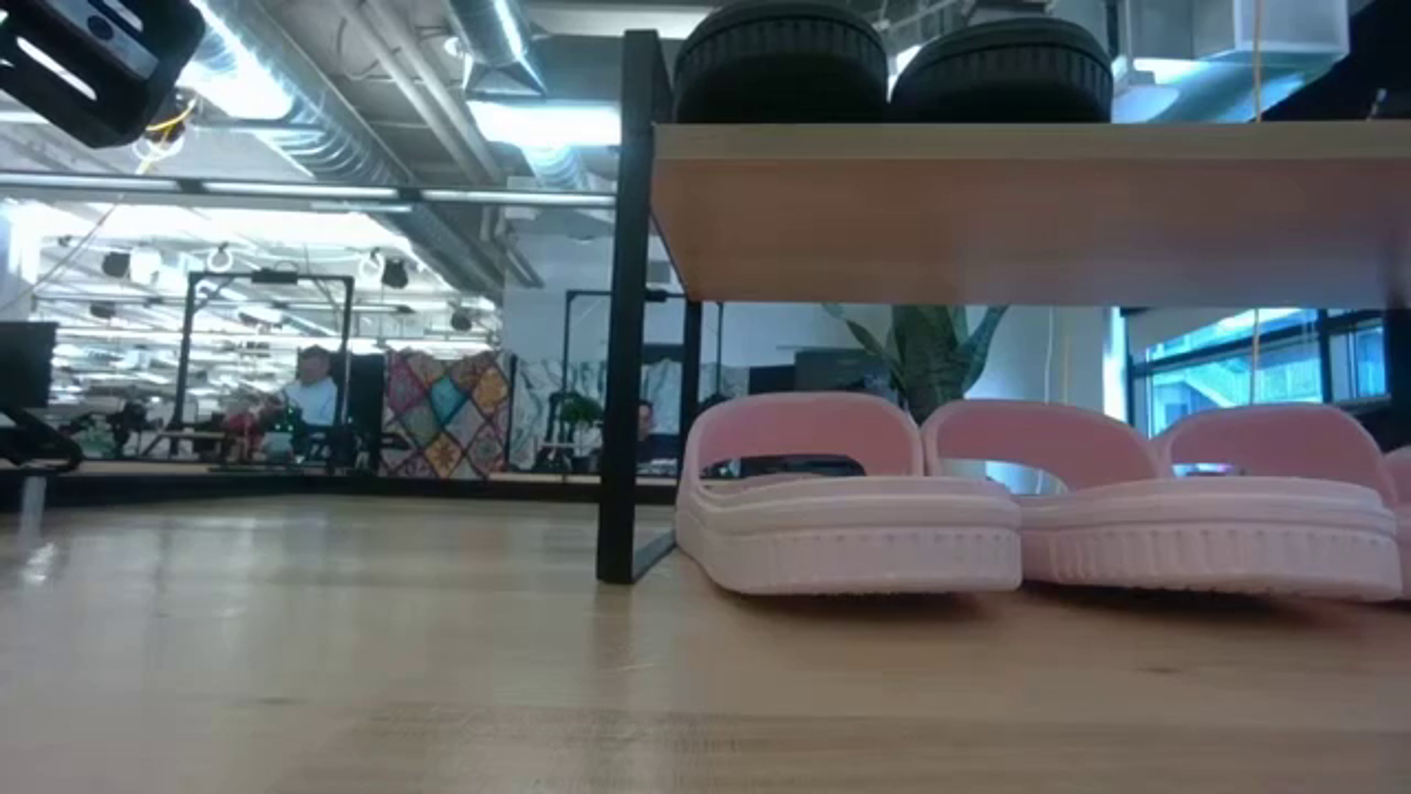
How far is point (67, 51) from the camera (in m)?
0.209
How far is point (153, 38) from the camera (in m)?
0.220
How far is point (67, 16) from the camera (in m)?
0.203
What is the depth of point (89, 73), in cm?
21.3
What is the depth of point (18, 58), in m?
0.185
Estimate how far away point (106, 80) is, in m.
0.217
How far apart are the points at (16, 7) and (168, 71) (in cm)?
3.5
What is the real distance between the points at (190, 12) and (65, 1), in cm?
3.2
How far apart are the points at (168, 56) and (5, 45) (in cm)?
3.9
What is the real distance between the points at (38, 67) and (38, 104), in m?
0.014
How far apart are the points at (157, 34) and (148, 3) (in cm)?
1.0
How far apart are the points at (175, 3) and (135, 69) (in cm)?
3.1
